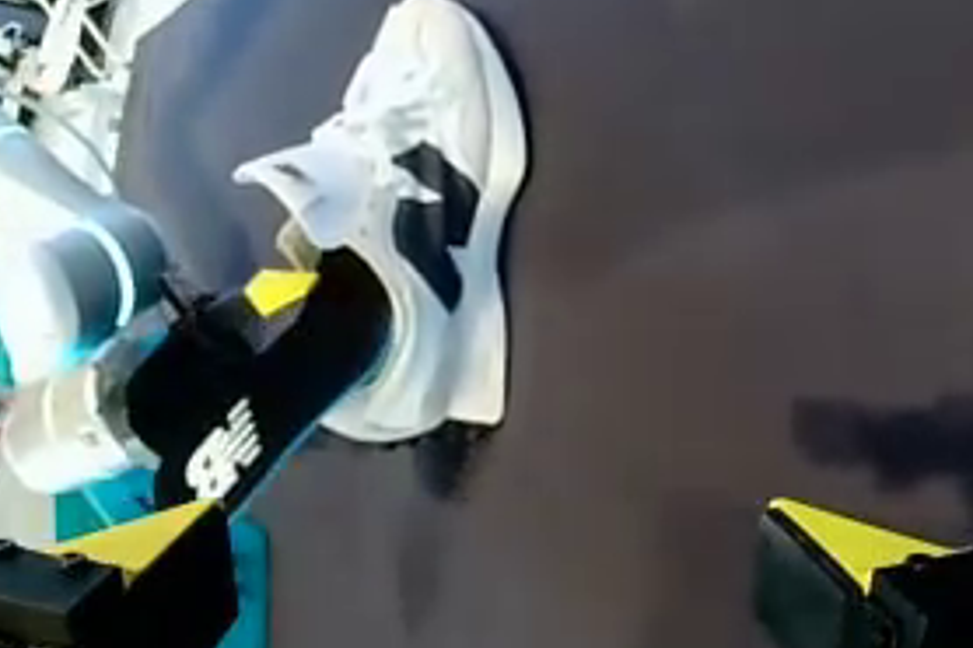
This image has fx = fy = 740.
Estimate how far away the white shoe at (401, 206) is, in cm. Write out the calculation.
Physical size ≈ 22.6 cm
Edges: (354, 75), (480, 424)
Size in pixels = √((480 - 354)² + (424 - 75)²) = 371 px
Distance from the camera = focal length × physical size / size in pixels = 740 × 22.6 / 371 = 45.1 cm
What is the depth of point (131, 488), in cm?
69.1
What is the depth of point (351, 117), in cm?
42.0
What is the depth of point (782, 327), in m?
0.327
